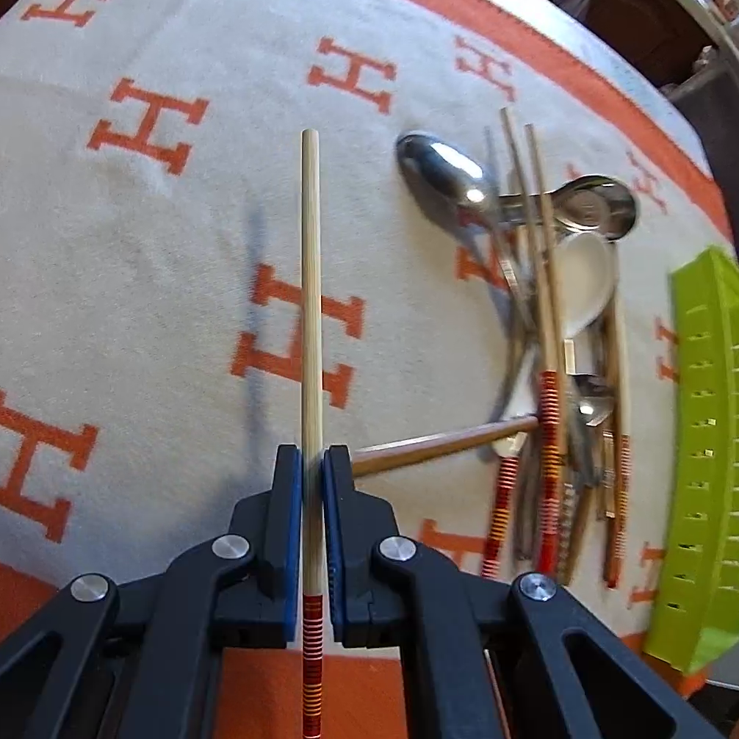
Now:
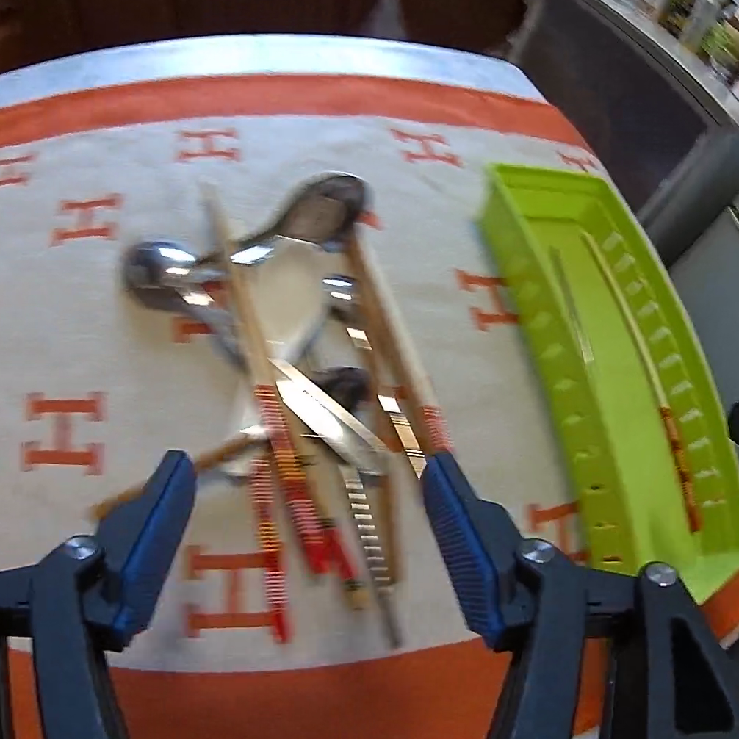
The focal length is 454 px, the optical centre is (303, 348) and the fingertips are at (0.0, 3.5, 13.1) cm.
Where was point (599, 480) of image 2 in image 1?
[694, 541]
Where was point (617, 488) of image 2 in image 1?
[712, 554]
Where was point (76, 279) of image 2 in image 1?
[340, 139]
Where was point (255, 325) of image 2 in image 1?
[554, 304]
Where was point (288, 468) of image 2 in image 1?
[552, 465]
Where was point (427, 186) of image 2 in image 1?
[645, 222]
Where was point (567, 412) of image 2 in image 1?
[693, 477]
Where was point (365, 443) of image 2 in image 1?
[590, 454]
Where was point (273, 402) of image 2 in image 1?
[555, 395]
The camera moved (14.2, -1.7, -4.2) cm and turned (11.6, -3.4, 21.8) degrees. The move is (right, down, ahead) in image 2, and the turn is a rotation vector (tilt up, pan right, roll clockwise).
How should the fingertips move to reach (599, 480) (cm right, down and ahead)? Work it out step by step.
Same point in image 1: (694, 541)
Lens distortion: too large to triangulate
Depth ≈ 19.2 cm
Right of the camera ≈ 15.5 cm
Down from the camera ≈ 6.9 cm
Offset = (right, down, depth) - fingertips = (15.5, 6.9, 19.2) - (0.0, 3.5, 13.1) = (15.5, 3.4, 6.1) cm
Would the fingertips close on that exact spot? no
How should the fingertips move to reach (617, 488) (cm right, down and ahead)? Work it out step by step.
Same point in image 1: (712, 554)
Lens distortion: too large to triangulate
Depth ≈ 17.7 cm
Right of the camera ≈ 15.6 cm
Down from the camera ≈ 7.0 cm
Offset = (right, down, depth) - fingertips = (15.6, 7.0, 17.7) - (0.0, 3.5, 13.1) = (15.6, 3.5, 4.6) cm
Would the fingertips close on that exact spot? no
